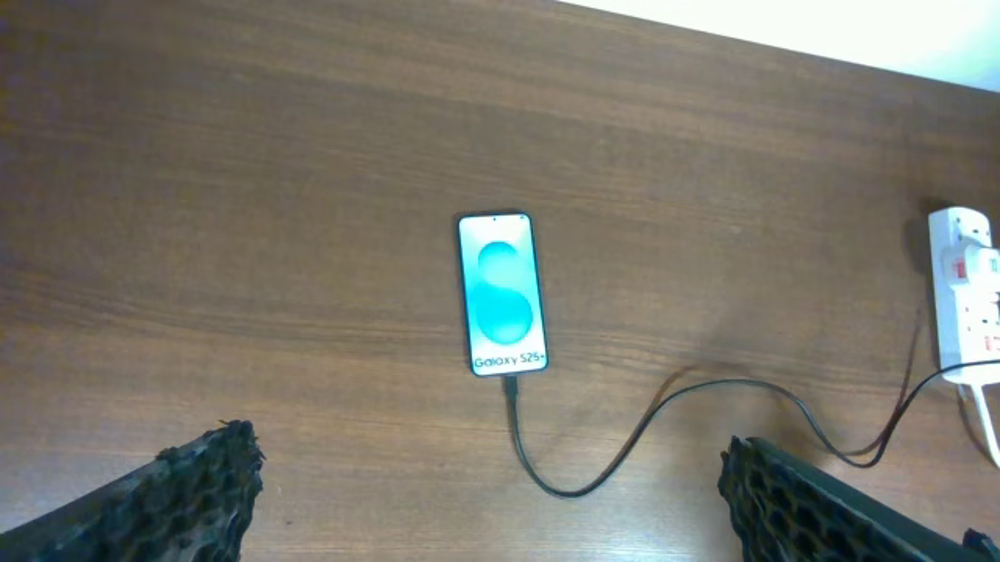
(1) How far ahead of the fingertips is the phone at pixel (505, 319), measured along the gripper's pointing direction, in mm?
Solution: 358 mm
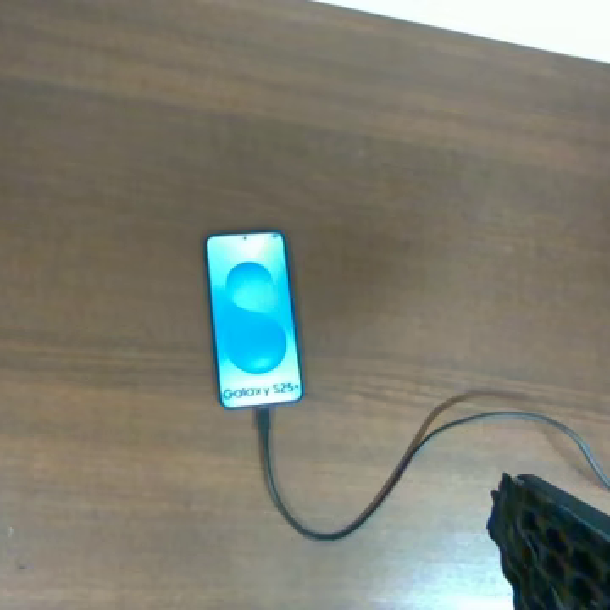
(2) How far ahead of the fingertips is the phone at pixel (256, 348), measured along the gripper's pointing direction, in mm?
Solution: 358 mm
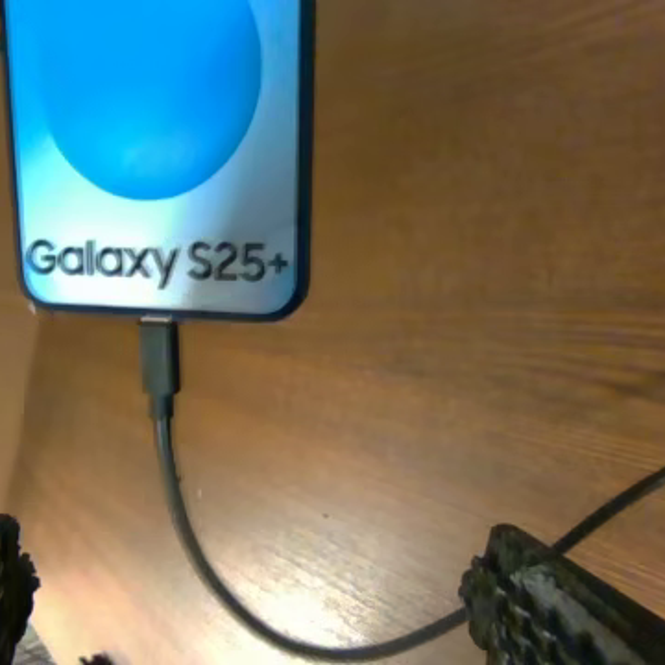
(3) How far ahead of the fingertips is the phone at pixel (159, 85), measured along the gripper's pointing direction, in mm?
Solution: 71 mm
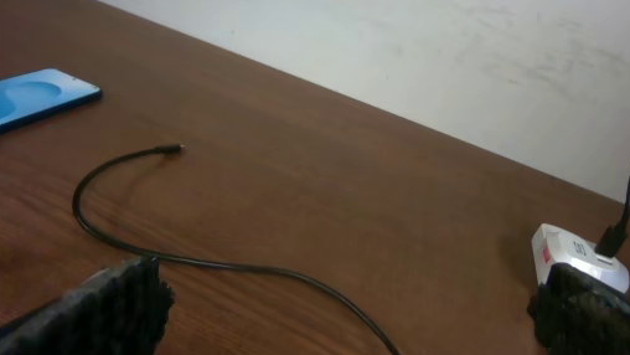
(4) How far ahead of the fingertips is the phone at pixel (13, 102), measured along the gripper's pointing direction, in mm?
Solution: 287 mm
